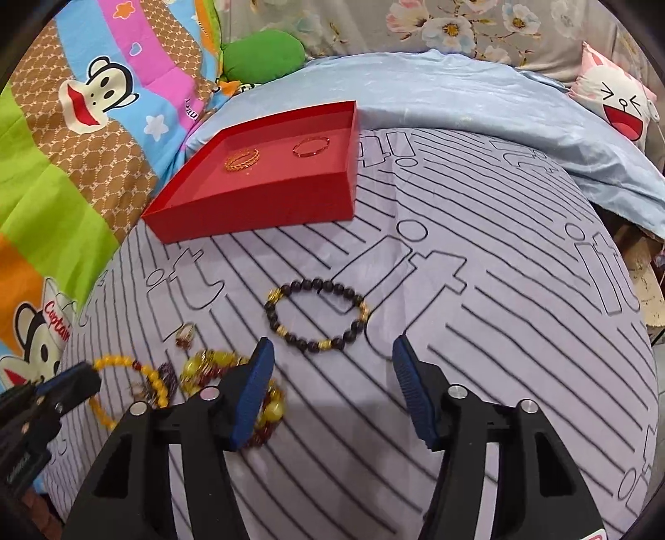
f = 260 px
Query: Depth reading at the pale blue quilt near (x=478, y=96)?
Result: It's roughly 34.2 centimeters from the lens.
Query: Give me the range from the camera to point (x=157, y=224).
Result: It's 24.0 centimeters away.
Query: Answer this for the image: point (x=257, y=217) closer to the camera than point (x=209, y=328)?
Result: no
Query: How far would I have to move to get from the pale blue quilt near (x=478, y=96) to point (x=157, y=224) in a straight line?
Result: I'd say 57.0 centimeters.
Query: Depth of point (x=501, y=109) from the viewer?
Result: Approximately 30.0 centimeters.
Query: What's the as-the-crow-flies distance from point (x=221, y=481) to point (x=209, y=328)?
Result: Looks like 15.6 centimeters.
